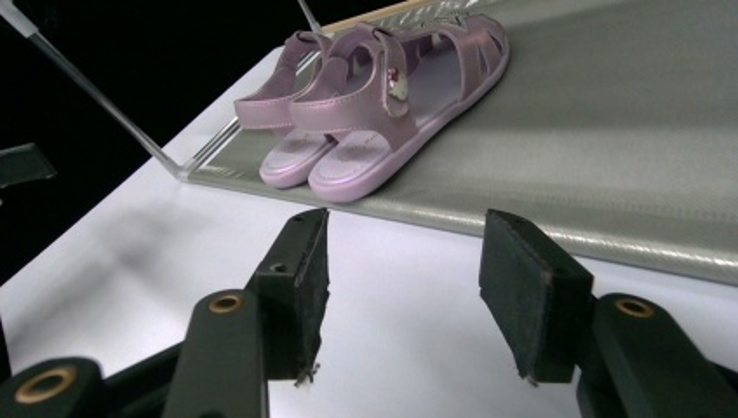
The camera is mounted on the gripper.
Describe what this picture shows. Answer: A pair of shiny pink children's sandals sits on a grey fabric-like rack on a white surface, with the dark jaws of a gripper open in front of them.
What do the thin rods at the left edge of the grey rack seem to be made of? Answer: Shiny metal
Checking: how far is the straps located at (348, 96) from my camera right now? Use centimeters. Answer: 18.2
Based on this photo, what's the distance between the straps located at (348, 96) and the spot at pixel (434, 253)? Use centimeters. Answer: 8.5
